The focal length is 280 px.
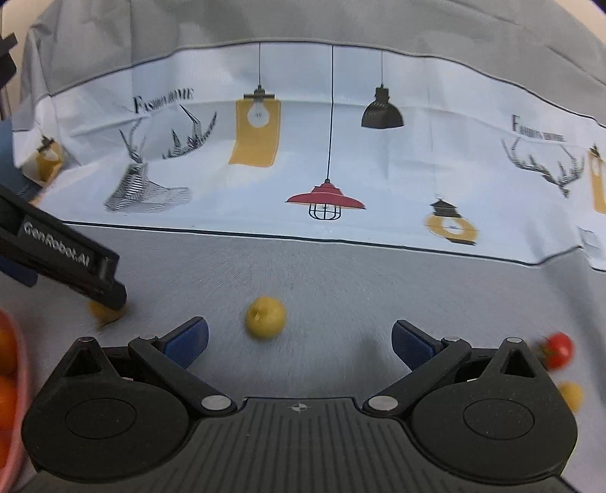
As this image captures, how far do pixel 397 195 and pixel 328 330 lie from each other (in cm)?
19.4

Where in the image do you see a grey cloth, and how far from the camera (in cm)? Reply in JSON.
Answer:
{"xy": [378, 288], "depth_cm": 21.0}

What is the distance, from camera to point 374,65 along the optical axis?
0.32 m

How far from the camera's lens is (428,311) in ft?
0.63

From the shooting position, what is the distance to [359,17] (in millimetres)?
286

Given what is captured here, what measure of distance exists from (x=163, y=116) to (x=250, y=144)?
0.475 ft

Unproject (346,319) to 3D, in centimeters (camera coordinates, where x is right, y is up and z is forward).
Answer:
(3.1, -4.5, 18.9)

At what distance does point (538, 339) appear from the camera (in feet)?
0.53

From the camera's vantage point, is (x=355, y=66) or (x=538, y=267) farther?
(x=355, y=66)

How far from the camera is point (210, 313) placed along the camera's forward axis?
191mm

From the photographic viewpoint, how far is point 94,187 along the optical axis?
0.32m

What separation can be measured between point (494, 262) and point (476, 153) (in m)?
0.19

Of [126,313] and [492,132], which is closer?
[126,313]

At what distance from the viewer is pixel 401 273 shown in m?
0.22

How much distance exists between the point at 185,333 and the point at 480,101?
46.2 cm

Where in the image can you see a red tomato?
(560, 349)

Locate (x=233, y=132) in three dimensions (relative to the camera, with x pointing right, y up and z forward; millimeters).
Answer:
(-92, 166, 356)

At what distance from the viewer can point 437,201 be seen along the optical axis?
0.30 m

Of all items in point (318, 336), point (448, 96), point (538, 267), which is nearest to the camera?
point (318, 336)
